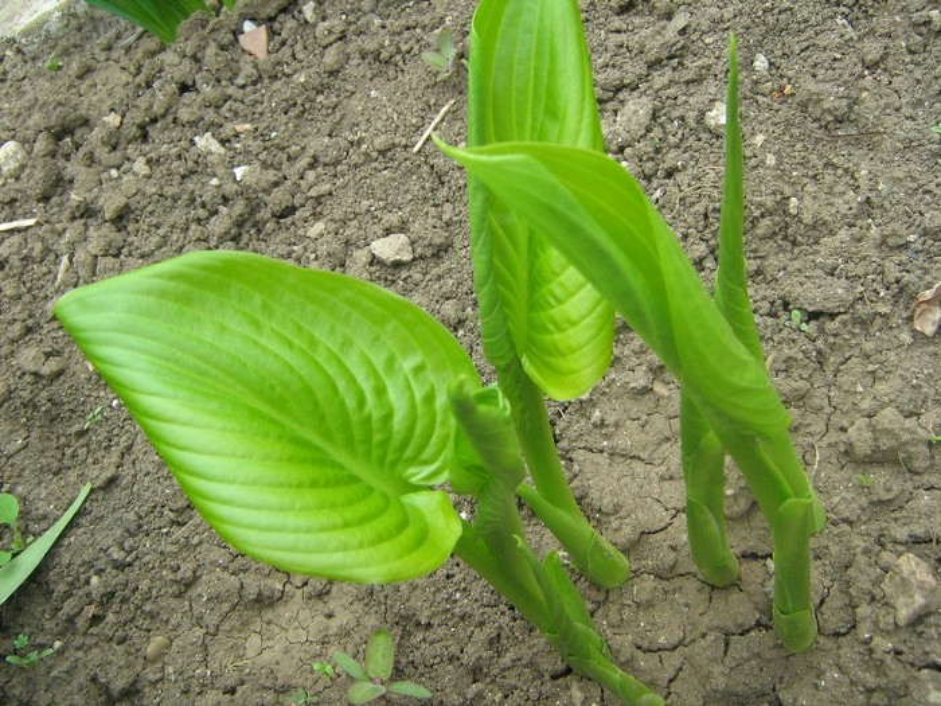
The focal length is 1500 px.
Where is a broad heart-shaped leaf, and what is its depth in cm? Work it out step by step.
Position in the image: (285, 405)
Endpoints: (108, 280), (459, 530)
Size in pixels = sqrt((459 - 108)^2 + (530 - 280)^2) = 431 px
Physical size ≈ 15.9 cm
Distance from the camera = focal length * physical size / size in pixels = 1500 * 15.9 / 431 = 55.3 cm
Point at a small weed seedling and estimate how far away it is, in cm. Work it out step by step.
Position in the image: (375, 673)
Endpoints: (336, 651), (426, 698)
Size in pixels = sqrt((426 - 336)^2 + (698 - 651)^2) = 102 px
Physical size ≈ 4.8 cm
Distance from the camera = focal length * physical size / size in pixels = 1500 * 4.8 / 102 = 70.6 cm
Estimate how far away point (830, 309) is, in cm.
75.8
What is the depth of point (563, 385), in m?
0.601
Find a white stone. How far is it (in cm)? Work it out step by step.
Position in the image: (910, 589)
Endpoints: (909, 554), (910, 623)
Size in pixels = sqrt((910 - 909)^2 + (623 - 554)^2) = 69 px
Physical size ≈ 3.0 cm
Distance from the camera = focal length * physical size / size in pixels = 1500 * 3.0 / 69 = 65.2 cm
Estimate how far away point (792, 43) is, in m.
0.847
